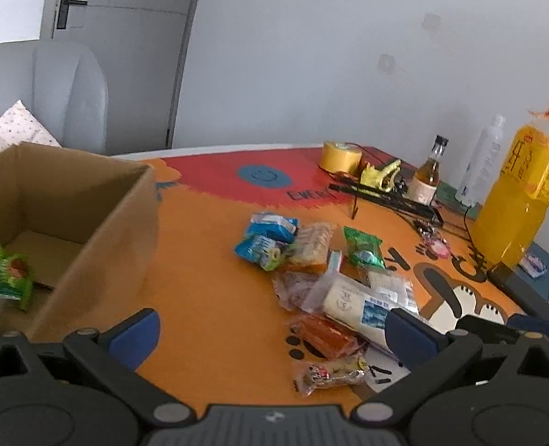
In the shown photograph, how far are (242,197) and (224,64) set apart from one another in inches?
53.45

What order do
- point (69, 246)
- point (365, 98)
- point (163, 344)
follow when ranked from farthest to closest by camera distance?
point (365, 98)
point (69, 246)
point (163, 344)

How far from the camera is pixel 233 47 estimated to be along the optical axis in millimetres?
1532

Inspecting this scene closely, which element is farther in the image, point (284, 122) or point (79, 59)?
point (284, 122)

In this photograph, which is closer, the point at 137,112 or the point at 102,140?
the point at 102,140

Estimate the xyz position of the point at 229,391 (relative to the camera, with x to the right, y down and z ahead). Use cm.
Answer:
(-3.3, 12.2, 22.9)

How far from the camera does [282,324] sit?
30.2 centimetres

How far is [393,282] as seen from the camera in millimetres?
353

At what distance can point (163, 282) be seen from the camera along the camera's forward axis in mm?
311

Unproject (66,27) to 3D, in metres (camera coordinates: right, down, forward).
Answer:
(-1.074, -1.016, 1.337)

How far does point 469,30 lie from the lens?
0.74m

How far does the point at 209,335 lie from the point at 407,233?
377 mm

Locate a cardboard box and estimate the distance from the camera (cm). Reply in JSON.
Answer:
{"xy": [58, 215], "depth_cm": 29.5}

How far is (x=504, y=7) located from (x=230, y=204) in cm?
89.4

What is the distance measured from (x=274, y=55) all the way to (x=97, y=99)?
2.533 ft

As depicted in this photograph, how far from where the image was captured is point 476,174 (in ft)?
2.35

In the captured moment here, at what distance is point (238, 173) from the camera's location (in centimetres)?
57.4

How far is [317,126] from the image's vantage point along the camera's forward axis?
123.7cm
